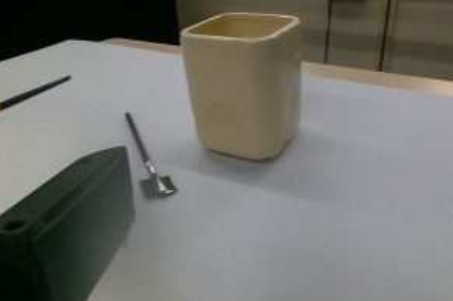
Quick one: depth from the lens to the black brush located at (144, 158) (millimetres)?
304

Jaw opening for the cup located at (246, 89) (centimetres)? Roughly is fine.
10

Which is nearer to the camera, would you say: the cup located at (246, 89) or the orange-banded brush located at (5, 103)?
cup

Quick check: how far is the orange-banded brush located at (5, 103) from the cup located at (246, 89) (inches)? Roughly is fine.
14

